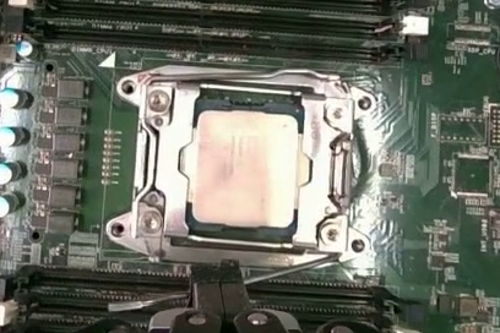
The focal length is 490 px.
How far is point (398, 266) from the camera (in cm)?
19.0
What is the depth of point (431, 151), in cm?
19.3
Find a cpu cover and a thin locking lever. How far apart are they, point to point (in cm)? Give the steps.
Cpu cover: pixel (329, 146), depth ≈ 18.7 cm
Thin locking lever: pixel (288, 269), depth ≈ 18.7 cm
Gap across the image ≈ 5.0 cm
Depth gap = 18.7 − 18.7 = 0.0 cm
Straight-line distance = √(gap across the image² + depth gap²) = √(5.0² + 0.0²) = 5.0 cm
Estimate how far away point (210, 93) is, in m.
0.191
